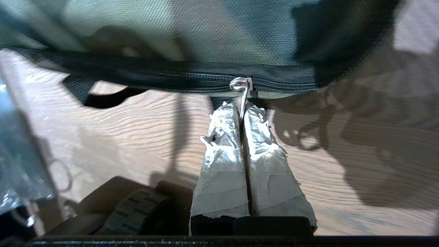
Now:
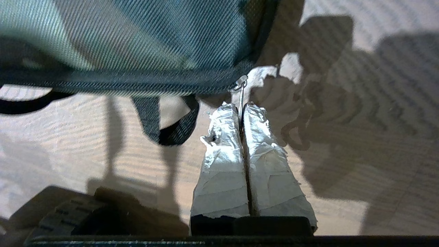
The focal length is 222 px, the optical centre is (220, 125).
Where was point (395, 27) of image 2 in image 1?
out of view
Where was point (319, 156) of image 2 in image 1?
[396, 163]
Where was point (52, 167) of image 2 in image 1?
[120, 159]
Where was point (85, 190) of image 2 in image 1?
[147, 183]
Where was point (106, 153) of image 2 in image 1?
[170, 149]
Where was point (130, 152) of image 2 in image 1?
[193, 149]
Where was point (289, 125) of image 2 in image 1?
[363, 129]
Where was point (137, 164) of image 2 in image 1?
[199, 161]
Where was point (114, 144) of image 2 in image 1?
[179, 141]
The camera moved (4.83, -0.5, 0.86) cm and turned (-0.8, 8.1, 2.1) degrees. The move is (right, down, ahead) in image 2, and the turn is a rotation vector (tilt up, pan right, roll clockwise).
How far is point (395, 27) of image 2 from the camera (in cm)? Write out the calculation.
In image 1: out of view, so can't triangulate
Estimated depth ≈ 23.3 cm
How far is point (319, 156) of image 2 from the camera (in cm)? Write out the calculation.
In image 1: (396, 163)
Lens distortion: small
With the camera's turn undone = (396, 163) rotated by (0.8, -8.1, -2.1) degrees = (351, 151)
Shift in x = 351 - 319 = 32 px
Pixels from centre = 351 - 220 = 131 px
Depth = (focal length × move right - pixels from centre × move ahead) / shift = (222 × 4.83 - 131 × 0.86) / 32 = (1072.26 - 112.66) / 32 = 959.6 / 32 = 30.0 cm
